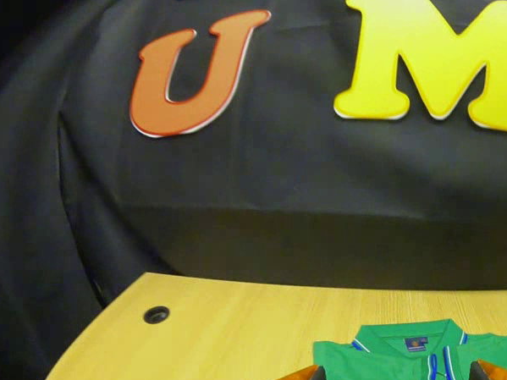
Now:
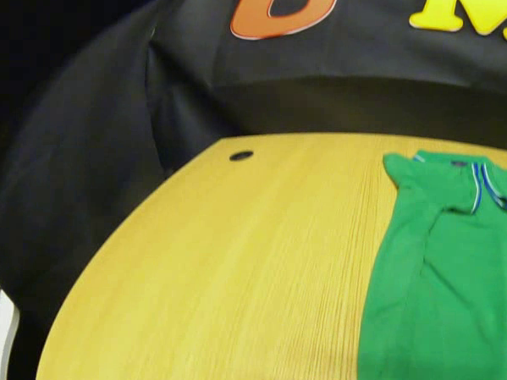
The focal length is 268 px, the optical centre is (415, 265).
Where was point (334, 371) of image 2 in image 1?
out of view
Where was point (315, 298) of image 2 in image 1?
out of view
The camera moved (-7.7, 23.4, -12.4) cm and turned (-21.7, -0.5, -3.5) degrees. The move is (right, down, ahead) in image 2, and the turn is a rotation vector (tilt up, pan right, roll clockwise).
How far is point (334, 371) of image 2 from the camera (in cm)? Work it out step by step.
In image 1: out of view, so can't triangulate
Estimated depth ≈ 18.2 cm
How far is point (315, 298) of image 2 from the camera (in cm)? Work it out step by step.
In image 1: out of view, so can't triangulate
Estimated depth ≈ 22.3 cm
